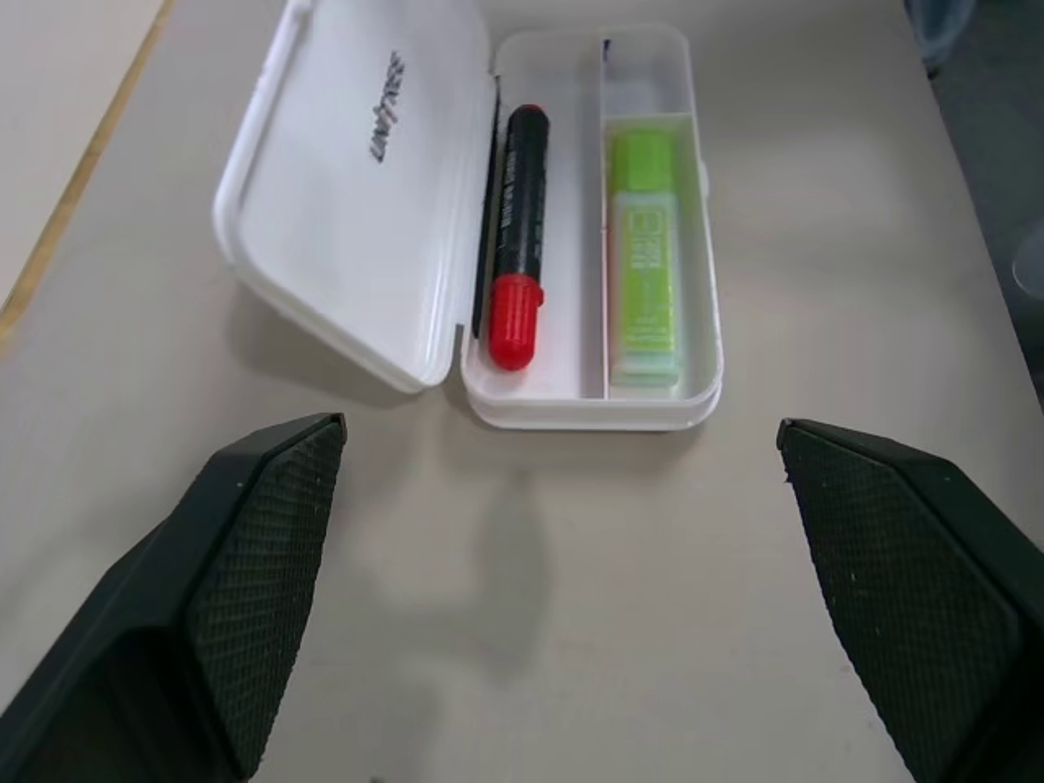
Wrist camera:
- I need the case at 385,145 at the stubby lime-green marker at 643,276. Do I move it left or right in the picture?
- Right.
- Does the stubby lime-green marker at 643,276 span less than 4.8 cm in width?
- Yes.
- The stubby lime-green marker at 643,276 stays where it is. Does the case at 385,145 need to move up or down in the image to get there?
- Down.
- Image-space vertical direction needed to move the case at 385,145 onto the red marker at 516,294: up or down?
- Down.
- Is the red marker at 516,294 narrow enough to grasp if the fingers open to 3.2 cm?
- Yes.
